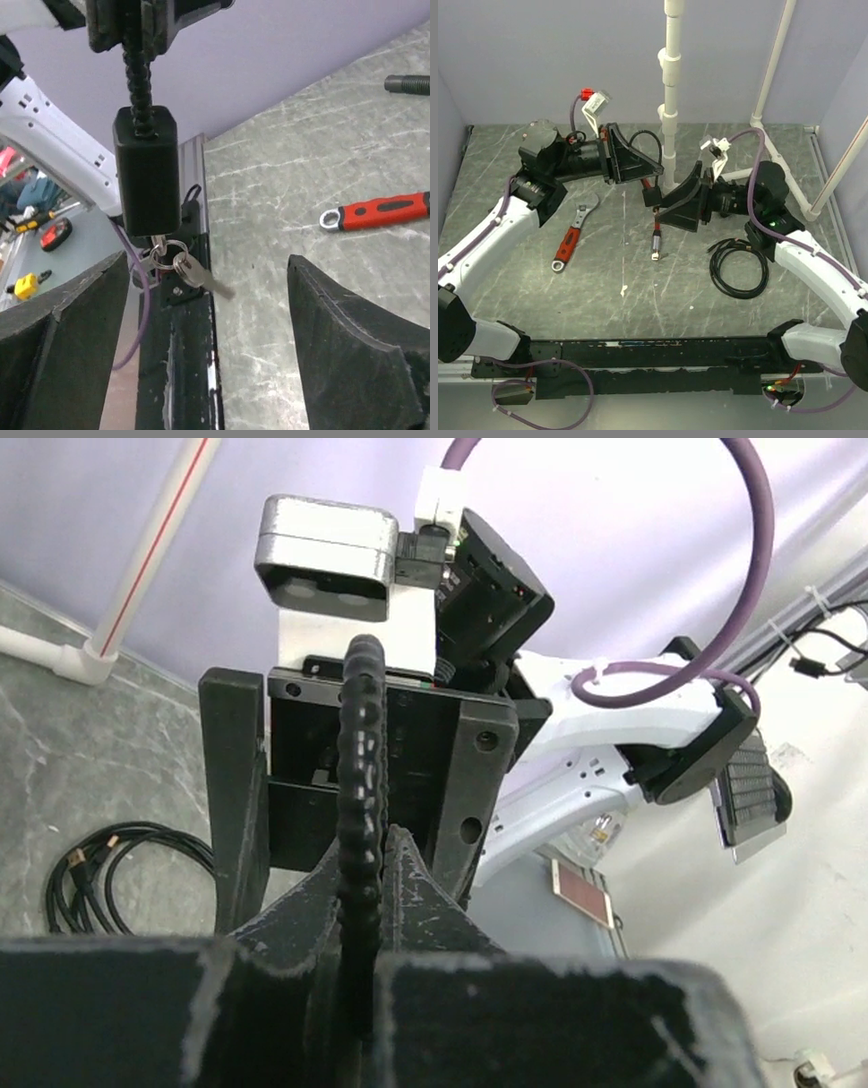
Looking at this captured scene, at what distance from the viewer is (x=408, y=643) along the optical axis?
0.691ft

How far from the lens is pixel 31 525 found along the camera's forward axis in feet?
2.075

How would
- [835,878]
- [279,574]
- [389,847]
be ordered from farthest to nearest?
[835,878]
[279,574]
[389,847]

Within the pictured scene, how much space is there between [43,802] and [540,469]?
0.593m

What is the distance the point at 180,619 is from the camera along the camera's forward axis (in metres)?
0.716

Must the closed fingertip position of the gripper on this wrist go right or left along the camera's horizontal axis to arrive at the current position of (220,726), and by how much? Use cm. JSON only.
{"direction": "left", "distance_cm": 6.1}

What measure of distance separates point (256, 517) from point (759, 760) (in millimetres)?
806

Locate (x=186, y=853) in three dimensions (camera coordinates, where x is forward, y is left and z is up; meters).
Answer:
(0.565, 0.245, -0.089)

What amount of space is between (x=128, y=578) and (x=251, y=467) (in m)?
0.184

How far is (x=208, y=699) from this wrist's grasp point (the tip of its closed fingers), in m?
0.090

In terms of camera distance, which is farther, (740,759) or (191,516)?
(740,759)

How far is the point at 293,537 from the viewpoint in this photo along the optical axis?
0.569 feet

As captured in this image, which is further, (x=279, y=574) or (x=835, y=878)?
(x=835, y=878)

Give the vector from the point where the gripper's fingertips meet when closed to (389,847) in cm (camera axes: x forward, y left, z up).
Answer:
(-2.7, -0.4, 0.1)

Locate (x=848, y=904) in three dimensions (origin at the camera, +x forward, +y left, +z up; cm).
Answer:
(155.6, -107.2, -36.8)

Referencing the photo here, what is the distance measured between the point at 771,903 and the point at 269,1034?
179.4cm

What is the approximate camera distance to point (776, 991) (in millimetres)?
1839

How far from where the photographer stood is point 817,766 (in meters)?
1.246

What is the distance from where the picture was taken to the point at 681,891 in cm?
151.6

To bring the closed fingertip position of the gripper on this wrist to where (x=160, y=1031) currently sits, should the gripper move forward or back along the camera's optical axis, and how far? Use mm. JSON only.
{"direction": "back", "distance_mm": 118}

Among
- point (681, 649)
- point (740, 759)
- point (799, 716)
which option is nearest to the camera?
point (681, 649)

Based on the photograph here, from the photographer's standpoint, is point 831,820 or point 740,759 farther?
point 831,820

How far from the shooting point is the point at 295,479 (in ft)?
2.029

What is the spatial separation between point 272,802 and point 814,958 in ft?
6.432

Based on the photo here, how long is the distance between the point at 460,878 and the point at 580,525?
0.577 metres

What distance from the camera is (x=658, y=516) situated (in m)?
0.672

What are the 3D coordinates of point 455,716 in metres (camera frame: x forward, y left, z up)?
(0.210, -0.007, 0.017)
